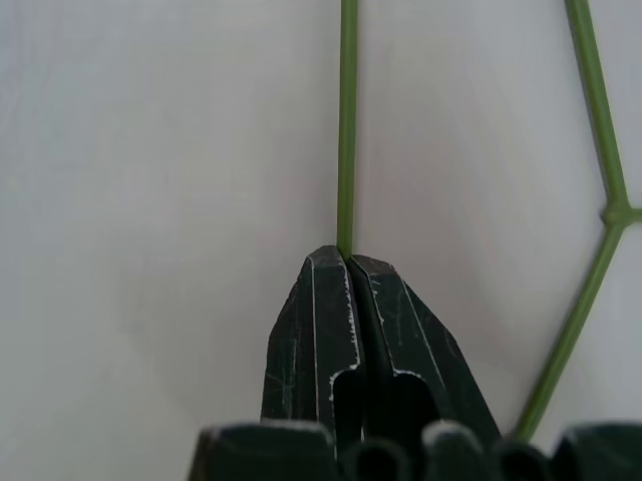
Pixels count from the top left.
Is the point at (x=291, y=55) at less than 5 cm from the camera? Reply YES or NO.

NO

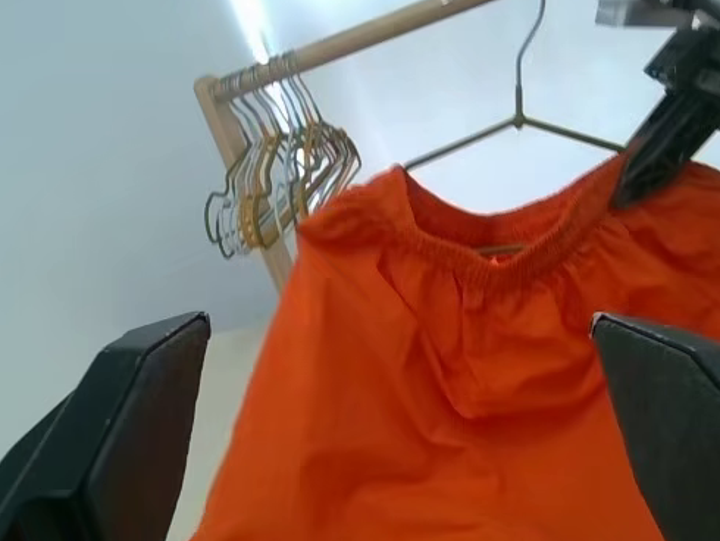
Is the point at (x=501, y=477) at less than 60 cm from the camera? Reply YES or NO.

YES

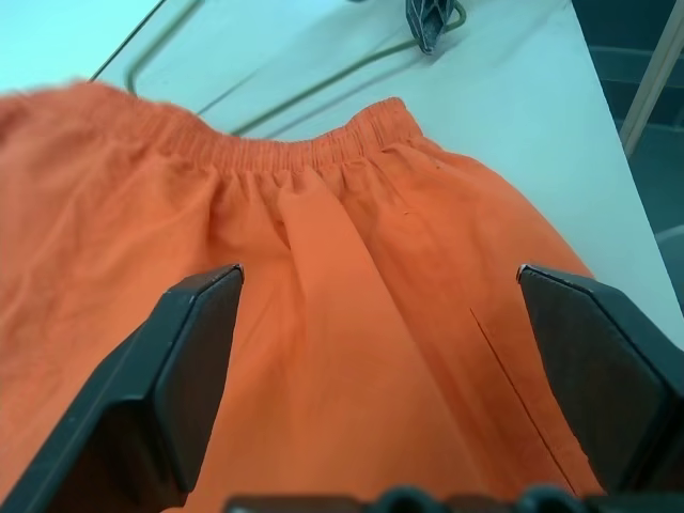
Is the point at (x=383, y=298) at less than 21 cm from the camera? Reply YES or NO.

YES

